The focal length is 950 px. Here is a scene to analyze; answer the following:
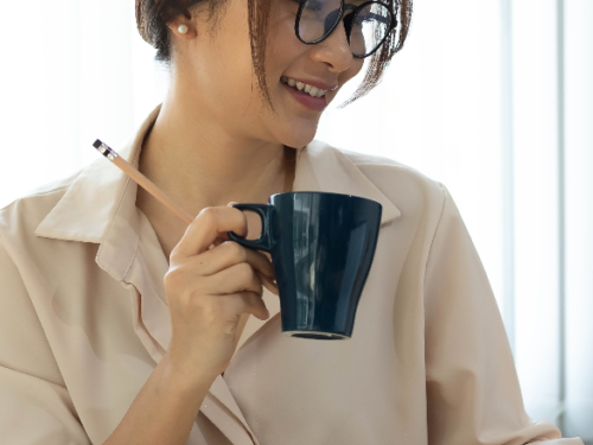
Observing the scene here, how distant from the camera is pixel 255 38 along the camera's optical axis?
37.4 inches

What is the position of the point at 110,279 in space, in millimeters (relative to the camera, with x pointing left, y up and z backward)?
(199, -61, -1040)

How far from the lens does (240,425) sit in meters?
0.98

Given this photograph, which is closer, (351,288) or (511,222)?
(351,288)

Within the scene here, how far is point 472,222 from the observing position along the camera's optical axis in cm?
199

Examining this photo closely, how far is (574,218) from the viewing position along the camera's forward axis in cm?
205

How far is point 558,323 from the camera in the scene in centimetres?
201

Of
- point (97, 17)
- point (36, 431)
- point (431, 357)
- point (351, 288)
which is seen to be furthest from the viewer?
point (97, 17)

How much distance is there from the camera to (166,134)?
1.15 metres

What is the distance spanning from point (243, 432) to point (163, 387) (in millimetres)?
186

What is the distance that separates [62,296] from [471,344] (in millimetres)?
454

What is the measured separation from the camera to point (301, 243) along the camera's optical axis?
0.63m

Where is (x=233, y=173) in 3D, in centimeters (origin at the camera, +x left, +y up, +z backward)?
(7, 6, -114)

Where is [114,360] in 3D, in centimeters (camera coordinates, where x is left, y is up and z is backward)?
(19, -14, -101)

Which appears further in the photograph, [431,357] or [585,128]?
[585,128]

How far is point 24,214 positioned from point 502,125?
123 cm

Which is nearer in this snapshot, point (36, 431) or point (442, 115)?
point (36, 431)

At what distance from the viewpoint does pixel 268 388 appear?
3.39 ft

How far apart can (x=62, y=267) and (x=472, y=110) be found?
1.19 meters

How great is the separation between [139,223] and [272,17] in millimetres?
276

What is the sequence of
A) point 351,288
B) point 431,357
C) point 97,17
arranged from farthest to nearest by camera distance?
1. point 97,17
2. point 431,357
3. point 351,288

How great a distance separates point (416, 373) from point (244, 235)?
1.54 ft

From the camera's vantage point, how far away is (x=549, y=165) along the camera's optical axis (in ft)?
6.70
